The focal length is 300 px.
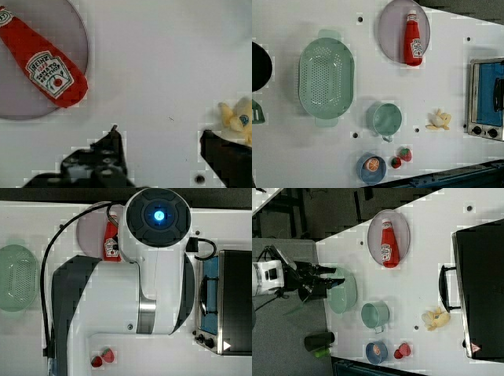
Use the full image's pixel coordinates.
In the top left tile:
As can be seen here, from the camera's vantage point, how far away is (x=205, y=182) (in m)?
0.535

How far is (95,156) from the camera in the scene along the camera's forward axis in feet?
0.419

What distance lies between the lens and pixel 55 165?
512mm

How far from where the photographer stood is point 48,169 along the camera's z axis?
51.2 centimetres

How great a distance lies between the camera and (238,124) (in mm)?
538

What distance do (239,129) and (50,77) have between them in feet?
1.082

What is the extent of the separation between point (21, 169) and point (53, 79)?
180 millimetres

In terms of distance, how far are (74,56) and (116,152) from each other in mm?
392

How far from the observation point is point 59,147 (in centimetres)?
51.3

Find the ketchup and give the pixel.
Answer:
[36, 56]

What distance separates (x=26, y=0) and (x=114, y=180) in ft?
1.508

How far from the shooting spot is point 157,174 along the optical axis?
52.8cm

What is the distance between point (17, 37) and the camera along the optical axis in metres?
0.442

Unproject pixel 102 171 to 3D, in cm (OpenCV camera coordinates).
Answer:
(-0.9, 2.8, 11.0)

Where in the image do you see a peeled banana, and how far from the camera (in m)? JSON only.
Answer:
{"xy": [243, 120], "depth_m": 0.543}

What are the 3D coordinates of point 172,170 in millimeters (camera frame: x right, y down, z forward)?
(79, 131, 531)
